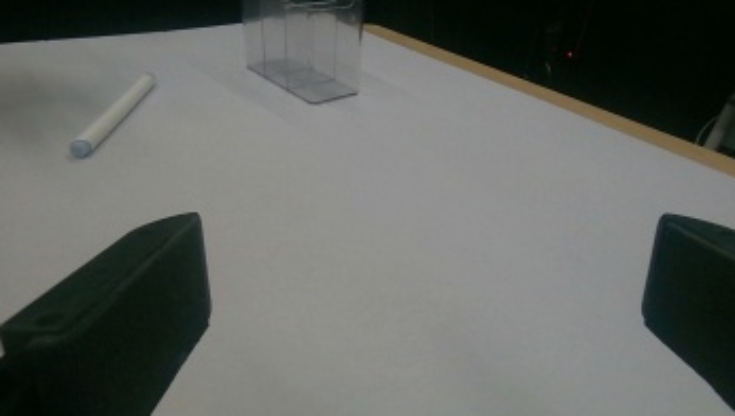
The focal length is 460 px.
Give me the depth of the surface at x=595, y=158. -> It's about 0.391 metres away.
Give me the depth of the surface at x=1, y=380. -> It's about 0.053 metres away.
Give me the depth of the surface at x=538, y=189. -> It's about 0.341 metres away.
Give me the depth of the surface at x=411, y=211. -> It's about 0.306 metres away.
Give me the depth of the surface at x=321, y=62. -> It's about 0.427 metres away.
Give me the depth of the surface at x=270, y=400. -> It's about 0.186 metres away.
